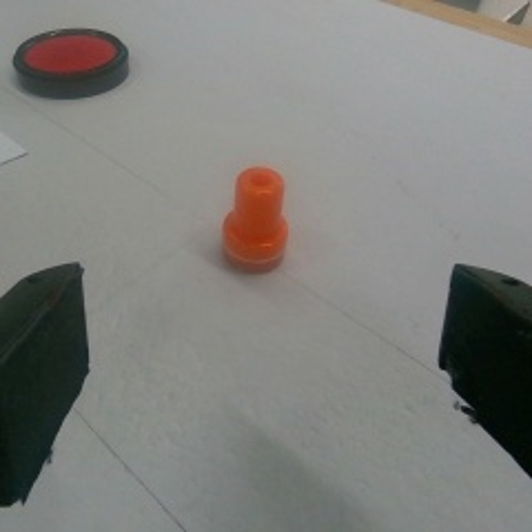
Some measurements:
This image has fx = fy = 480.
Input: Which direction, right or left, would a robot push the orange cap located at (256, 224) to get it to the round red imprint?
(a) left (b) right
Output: a
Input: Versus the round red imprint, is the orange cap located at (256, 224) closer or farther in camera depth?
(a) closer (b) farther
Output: a
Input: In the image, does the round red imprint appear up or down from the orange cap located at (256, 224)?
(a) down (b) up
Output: b
